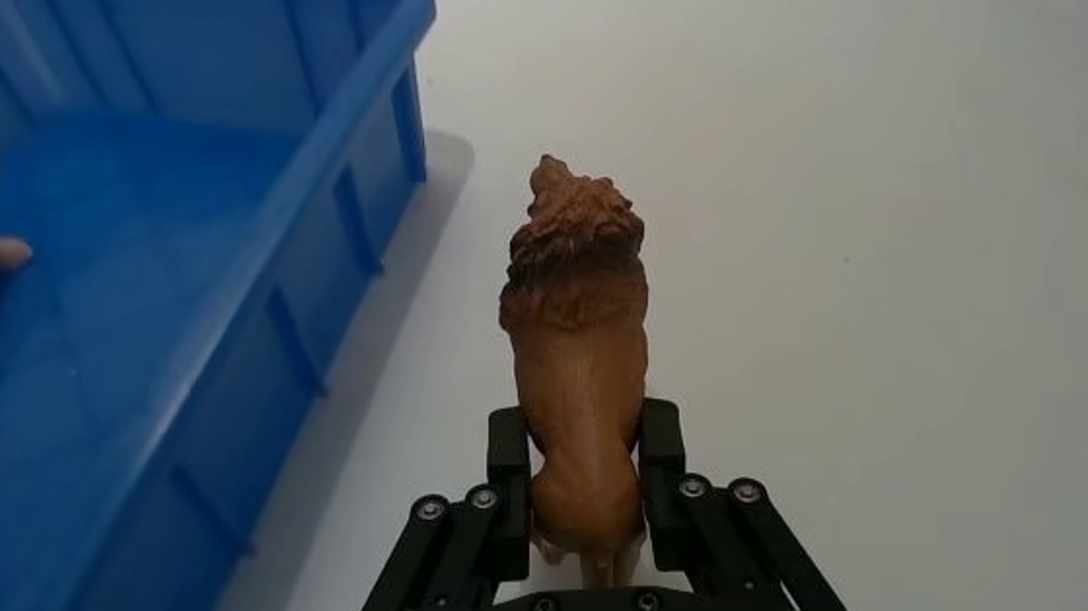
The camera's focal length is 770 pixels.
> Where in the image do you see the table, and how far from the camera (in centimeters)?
(876, 156), 30.3 centimetres
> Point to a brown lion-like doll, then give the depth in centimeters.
(575, 331), 15.9 centimetres
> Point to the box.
(361, 117)
